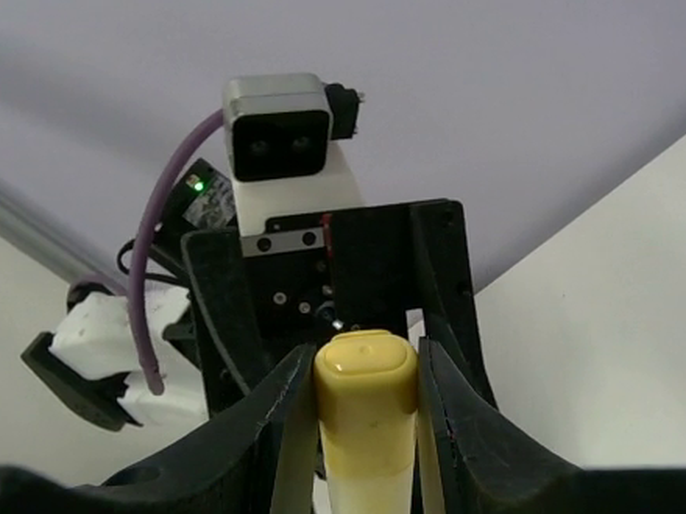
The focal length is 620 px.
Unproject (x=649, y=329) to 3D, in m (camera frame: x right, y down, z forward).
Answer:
(0.249, 0.059, 0.481)

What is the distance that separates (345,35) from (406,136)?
0.124 m

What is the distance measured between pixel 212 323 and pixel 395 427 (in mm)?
124

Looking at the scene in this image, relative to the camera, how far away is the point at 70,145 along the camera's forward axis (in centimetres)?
73.9

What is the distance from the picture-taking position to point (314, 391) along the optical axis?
129 millimetres

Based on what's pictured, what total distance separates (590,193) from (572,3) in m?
0.208

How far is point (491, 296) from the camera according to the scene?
70.1cm

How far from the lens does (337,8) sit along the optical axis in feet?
2.049

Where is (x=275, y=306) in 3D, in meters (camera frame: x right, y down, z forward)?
(-0.030, 0.022, 0.278)

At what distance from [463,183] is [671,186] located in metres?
0.220

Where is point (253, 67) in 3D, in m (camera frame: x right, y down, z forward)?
(-0.094, -0.200, 0.665)

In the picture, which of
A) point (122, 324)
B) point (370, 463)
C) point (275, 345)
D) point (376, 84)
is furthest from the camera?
point (376, 84)

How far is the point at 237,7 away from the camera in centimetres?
63.6

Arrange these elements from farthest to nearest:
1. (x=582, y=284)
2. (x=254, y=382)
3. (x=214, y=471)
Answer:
(x=582, y=284), (x=254, y=382), (x=214, y=471)

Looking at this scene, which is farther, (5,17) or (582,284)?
(5,17)

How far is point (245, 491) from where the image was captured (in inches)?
2.71

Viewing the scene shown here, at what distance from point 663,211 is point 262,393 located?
556 mm

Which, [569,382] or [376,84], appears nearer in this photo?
[569,382]

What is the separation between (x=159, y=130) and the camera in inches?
28.18

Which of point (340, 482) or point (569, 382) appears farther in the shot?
point (569, 382)

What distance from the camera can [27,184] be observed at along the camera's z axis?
77.4 cm

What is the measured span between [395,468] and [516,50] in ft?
1.877

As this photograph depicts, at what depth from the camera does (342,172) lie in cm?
28.8
